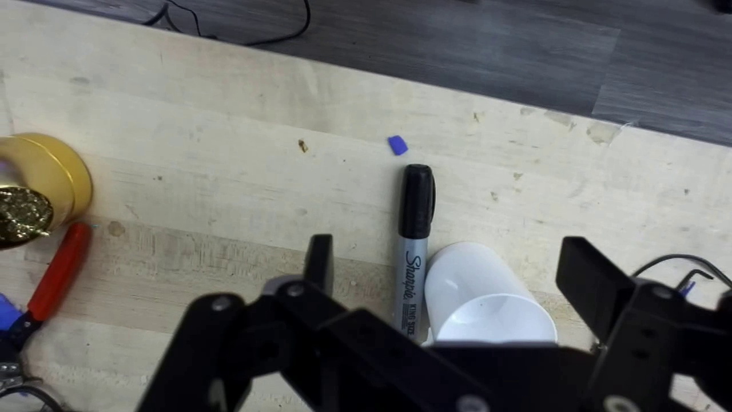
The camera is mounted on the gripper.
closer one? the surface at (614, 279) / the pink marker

not in view

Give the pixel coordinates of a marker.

(411, 274)

